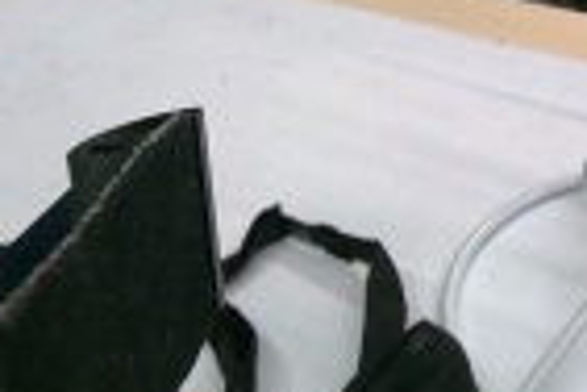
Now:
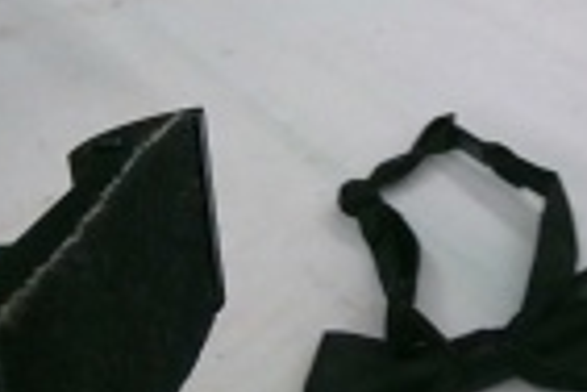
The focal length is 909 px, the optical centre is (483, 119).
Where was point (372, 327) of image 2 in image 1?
out of view
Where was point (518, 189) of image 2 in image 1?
[349, 263]
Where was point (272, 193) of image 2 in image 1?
hidden
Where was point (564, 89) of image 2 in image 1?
[385, 163]
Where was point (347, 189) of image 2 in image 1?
hidden
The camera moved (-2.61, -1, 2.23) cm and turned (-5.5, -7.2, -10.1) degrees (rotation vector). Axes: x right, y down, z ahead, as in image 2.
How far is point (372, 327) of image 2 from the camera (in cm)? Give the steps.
Same point in image 1: out of view, so can't triangulate
Depth by eye ≈ 28.7 cm
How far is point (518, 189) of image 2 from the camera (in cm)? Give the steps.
Same point in image 1: (349, 263)
Lens distortion: small
Without the rotation = (349, 263) rotated by (5.5, 7.2, 10.1) degrees = (449, 159)
Disparity in x = 449 - 518 = -69 px
Pixels from centre = 449 - 483 = -34 px
Depth = (focal length * move right - pixels from centre * move ahead) / disparity = (909 * (-2.61) - (-34) * 2.23) / (-69) = (-2372.49 - (-75.82)) / (-69) = -2296.67 / (-69) = 33.3 cm
